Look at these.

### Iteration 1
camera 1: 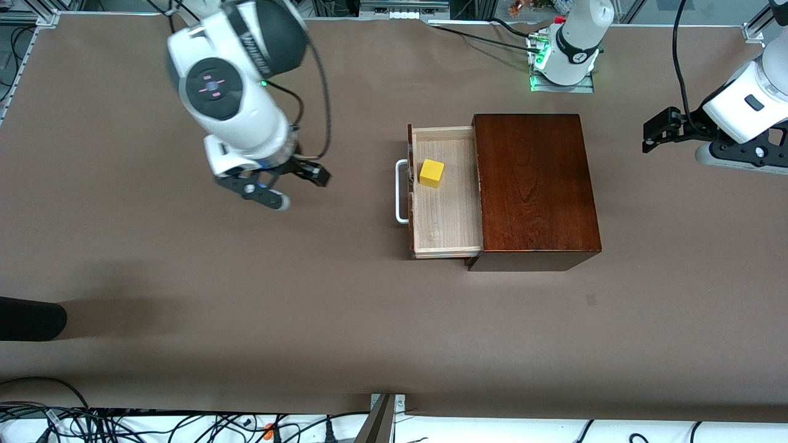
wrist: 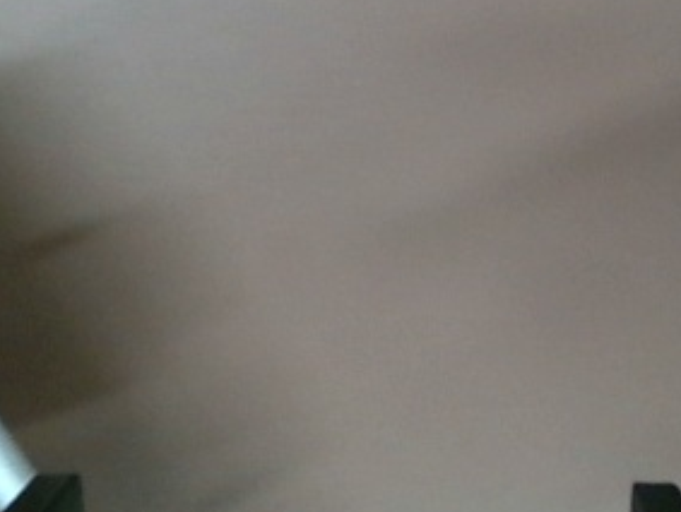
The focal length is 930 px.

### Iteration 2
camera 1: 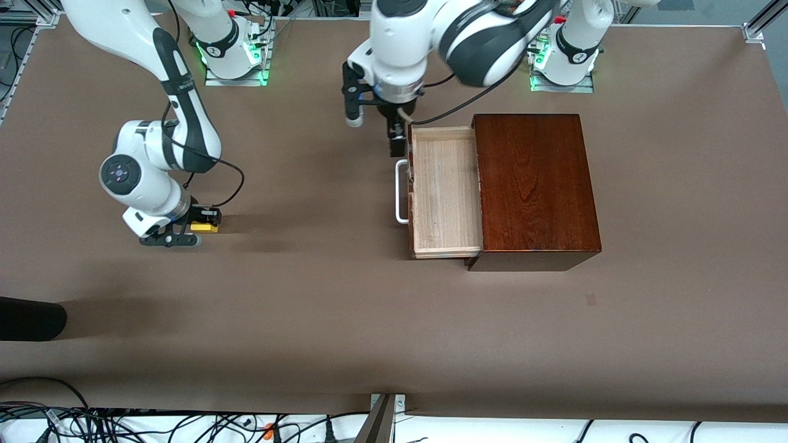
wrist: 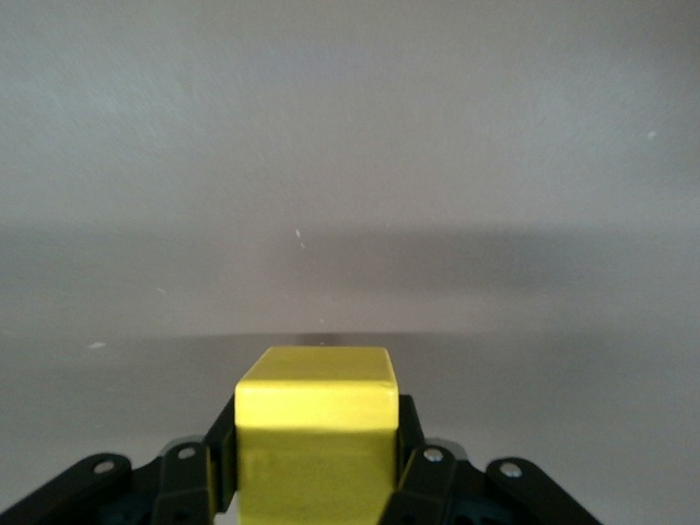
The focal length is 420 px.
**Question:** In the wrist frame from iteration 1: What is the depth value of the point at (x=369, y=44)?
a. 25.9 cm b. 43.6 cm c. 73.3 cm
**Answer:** b. 43.6 cm

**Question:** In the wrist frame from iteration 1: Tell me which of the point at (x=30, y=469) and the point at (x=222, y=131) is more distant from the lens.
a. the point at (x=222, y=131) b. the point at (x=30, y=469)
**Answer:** b. the point at (x=30, y=469)

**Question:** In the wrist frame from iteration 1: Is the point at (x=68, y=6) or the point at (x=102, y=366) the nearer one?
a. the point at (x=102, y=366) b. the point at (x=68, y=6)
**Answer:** b. the point at (x=68, y=6)

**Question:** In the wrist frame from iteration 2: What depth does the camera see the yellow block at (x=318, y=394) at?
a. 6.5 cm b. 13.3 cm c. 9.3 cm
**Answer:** b. 13.3 cm

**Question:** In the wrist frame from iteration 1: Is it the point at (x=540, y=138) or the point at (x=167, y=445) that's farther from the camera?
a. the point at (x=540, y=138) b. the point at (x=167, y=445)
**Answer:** b. the point at (x=167, y=445)

